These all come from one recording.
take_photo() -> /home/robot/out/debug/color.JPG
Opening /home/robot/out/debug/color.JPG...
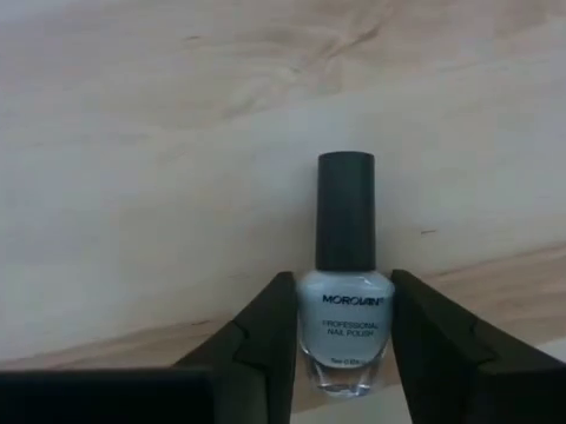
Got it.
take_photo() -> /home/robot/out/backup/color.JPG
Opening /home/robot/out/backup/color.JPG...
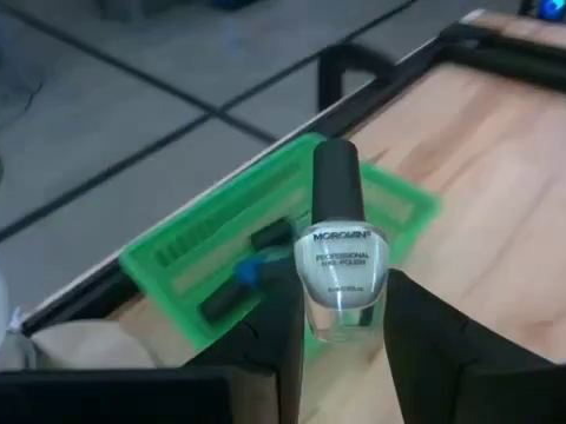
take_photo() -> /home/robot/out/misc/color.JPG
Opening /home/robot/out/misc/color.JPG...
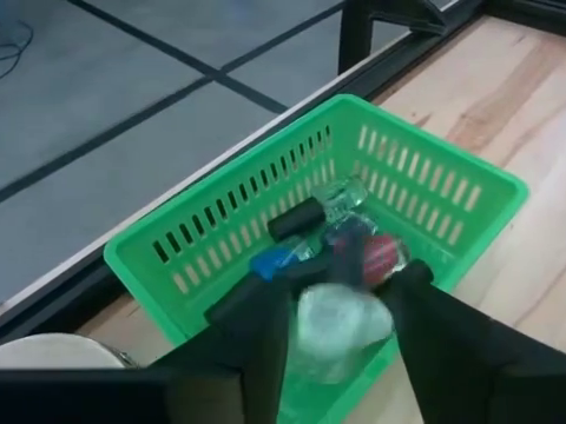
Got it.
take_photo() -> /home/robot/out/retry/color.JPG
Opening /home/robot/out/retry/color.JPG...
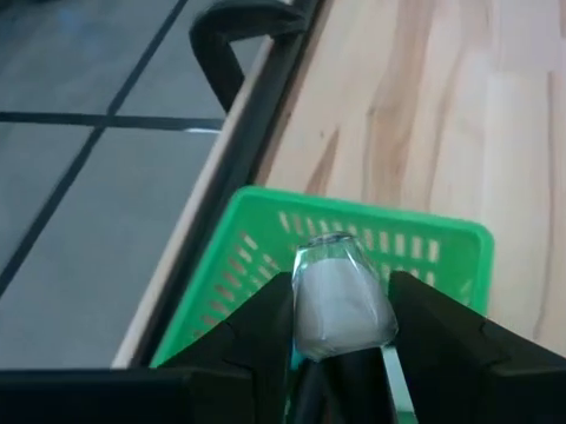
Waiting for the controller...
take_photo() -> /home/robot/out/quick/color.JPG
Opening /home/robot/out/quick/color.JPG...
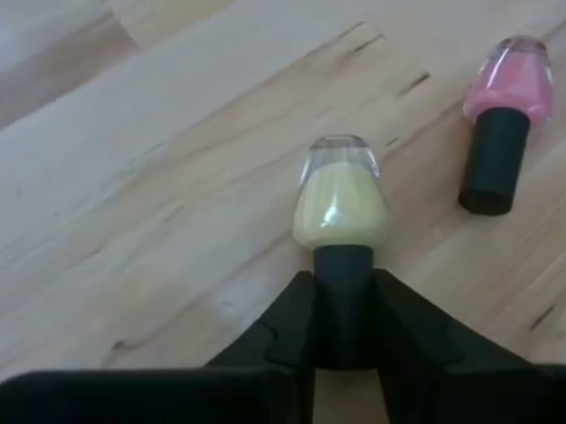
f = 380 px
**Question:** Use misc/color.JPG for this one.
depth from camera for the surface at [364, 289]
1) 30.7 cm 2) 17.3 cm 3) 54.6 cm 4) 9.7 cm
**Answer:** 2) 17.3 cm

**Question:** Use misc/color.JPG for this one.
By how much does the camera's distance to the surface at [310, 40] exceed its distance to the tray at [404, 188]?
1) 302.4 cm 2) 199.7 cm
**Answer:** 2) 199.7 cm

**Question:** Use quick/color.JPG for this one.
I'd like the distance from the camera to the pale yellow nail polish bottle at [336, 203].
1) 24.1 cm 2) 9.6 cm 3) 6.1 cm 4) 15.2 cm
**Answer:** 2) 9.6 cm

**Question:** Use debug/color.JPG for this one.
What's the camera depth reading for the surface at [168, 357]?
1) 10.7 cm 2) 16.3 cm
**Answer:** 1) 10.7 cm

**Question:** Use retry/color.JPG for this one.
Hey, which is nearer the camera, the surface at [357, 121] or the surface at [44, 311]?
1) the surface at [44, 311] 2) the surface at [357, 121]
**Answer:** 2) the surface at [357, 121]

